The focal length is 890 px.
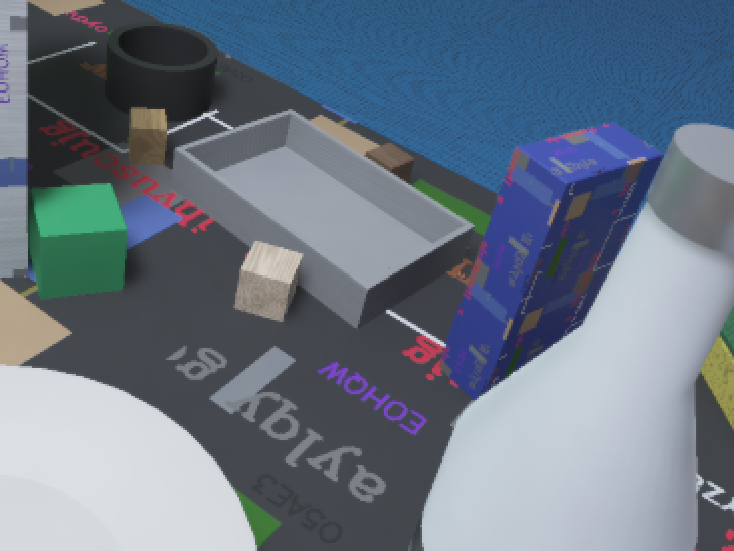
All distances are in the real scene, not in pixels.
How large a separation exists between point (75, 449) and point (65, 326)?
0.333 ft

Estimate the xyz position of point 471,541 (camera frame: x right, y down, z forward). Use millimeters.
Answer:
(30, 75, 259)

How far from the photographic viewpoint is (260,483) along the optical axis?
47.9 cm

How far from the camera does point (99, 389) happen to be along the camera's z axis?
0.476 m

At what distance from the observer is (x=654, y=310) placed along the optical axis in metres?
0.217

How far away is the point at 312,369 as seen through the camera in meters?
0.551

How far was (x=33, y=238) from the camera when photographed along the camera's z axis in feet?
1.820

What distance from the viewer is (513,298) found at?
0.506 meters

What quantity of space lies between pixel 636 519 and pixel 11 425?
0.334m

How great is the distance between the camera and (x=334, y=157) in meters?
0.709

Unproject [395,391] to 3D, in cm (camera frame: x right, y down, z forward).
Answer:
(1.7, 7.0, 55.2)

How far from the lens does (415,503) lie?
49.0 centimetres

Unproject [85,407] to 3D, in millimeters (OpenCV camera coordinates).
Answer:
(-147, 68, 470)

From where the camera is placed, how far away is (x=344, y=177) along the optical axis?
710mm
